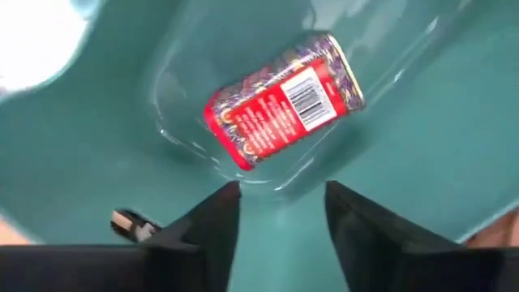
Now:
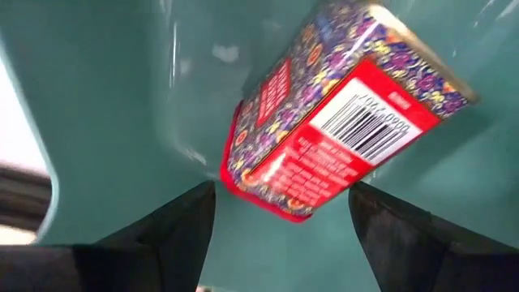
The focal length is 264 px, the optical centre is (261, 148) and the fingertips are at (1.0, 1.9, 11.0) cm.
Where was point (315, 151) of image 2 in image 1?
[276, 107]
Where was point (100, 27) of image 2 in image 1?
out of view
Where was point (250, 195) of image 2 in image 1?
[222, 131]
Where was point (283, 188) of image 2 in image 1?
[246, 131]
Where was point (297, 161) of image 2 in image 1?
[263, 110]
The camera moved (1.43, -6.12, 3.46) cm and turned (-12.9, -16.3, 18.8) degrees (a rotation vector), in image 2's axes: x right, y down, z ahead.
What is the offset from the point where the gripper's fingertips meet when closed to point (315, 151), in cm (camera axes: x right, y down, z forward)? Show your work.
Match in image 1: (276, 107)
Lens distortion: small
Corrected for the turn = (276, 107) rotated by (12.9, 16.3, -18.8) degrees = (331, 23)
Disparity in y = 23 − 151 = -128 px
Pixels from centre = 23 − 148 = -125 px
Depth = (focal length × move down − pixels from centre × move ahead) ÷ disparity = (264 × (-6.12) − (-125) × 3.46) ÷ (-128) = (-1615.68 − (-432.5)) ÷ (-128) = -1183.18 ÷ (-128) = 9.2 cm
Right of the camera = (x − centre x) × depth ÷ focal length = (315 − 261) × 9.2 ÷ 264 = 1.9 cm
Down from the camera = (y − centre y) × depth ÷ focal length = (151 − 148) × 9.2 ÷ 264 = 0.1 cm
Offset = (right, down, depth) − fingertips = (1.9, 0.1, 9.2) − (1.0, 1.9, 11.0) = (0.9, -1.8, -1.8) cm
Is that point where the fingertips would close? no
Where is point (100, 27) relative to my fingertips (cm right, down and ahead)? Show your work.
Match in image 1: out of view, so can't triangulate
Depth ≈ 10.0 cm
Right of the camera = (x − centre x) × depth ÷ focal length = (100 − 261) × 10.0 ÷ 264 = -6.1 cm
Down from the camera = (y − centre y) × depth ÷ focal length = (27 − 148) × 10.0 ÷ 264 = -4.6 cm
Offset = (right, down, depth) − fingertips = (-6.1, -4.6, 10.0) − (1.0, 1.9, 11.0) = (-7.1, -6.5, -1.0) cm
Is that point where the fingertips would close? no
